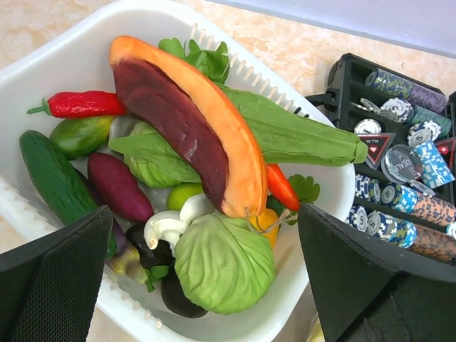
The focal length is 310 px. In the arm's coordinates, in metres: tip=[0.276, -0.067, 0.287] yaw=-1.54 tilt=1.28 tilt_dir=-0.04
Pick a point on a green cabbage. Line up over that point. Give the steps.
Green cabbage: pixel (223, 253)
Where the gripper would land: (163, 262)
Offset right in the image: about 0.043 m
Offset up in the image: about 0.000 m
Image right, in the arm's axes = (cos(yaw), sin(yaw)) = (cos(-1.54), sin(-1.54)) = (0.031, -1.000)
Image up, in the arm's axes = (-sin(yaw), cos(yaw)) = (1.000, 0.031)
Move = offset right * image right + offset up * image up = 0.043 * (0.031, -1.000) + 0.000 * (1.000, 0.031) = (0.001, -0.043) m
Target = tip + move = (0.276, -0.067) + (0.001, -0.043) = (0.277, -0.110) m
Distance to move = sqrt(0.001^2 + (-0.043)^2) = 0.043 m
Lined up before moving (within 0.02 m)? 0.043 >= 0.02, so no
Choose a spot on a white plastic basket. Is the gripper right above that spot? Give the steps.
White plastic basket: pixel (66, 65)
Where the gripper would land: (163, 262)
Offset right in the image: about -0.123 m
Offset up in the image: about 0.195 m
Image right, in the arm's axes = (cos(yaw), sin(yaw)) = (cos(-1.54), sin(-1.54)) = (0.031, -1.000)
Image up, in the arm's axes = (-sin(yaw), cos(yaw)) = (1.000, 0.031)
Move = offset right * image right + offset up * image up = -0.123 * (0.031, -1.000) + 0.195 * (1.000, 0.031) = (0.191, 0.129) m
Target = tip + move = (0.276, -0.067) + (0.191, 0.129) = (0.467, 0.062) m
Distance to move = sqrt(0.191^2 + 0.129^2) = 0.230 m
Lined up (within 0.02 m)? 0.230 >= 0.02, so no
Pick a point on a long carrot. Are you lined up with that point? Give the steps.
Long carrot: pixel (278, 184)
Where the gripper would land: (163, 262)
Offset right in the image: about 0.132 m
Offset up in the image: about 0.093 m
Image right, in the arm's axes = (cos(yaw), sin(yaw)) = (cos(-1.54), sin(-1.54)) = (0.031, -1.000)
Image up, in the arm's axes = (-sin(yaw), cos(yaw)) = (1.000, 0.031)
Move = offset right * image right + offset up * image up = 0.132 * (0.031, -1.000) + 0.093 * (1.000, 0.031) = (0.097, -0.129) m
Target = tip + move = (0.276, -0.067) + (0.097, -0.129) = (0.373, -0.196) m
Distance to move = sqrt(0.097^2 + (-0.129)^2) = 0.161 m
Lined up (within 0.02 m)? 0.161 >= 0.02, so no
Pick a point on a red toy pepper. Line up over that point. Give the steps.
Red toy pepper: pixel (68, 105)
Where the gripper would land: (163, 262)
Offset right in the image: about -0.118 m
Offset up in the image: about 0.159 m
Image right, in the arm's axes = (cos(yaw), sin(yaw)) = (cos(-1.54), sin(-1.54)) = (0.031, -1.000)
Image up, in the arm's axes = (-sin(yaw), cos(yaw)) = (1.000, 0.031)
Move = offset right * image right + offset up * image up = -0.118 * (0.031, -1.000) + 0.159 * (1.000, 0.031) = (0.155, 0.123) m
Target = tip + move = (0.276, -0.067) + (0.155, 0.123) = (0.431, 0.056) m
Distance to move = sqrt(0.155^2 + 0.123^2) = 0.198 m
Lined up before moving (within 0.02 m)? 0.198 >= 0.02, so no
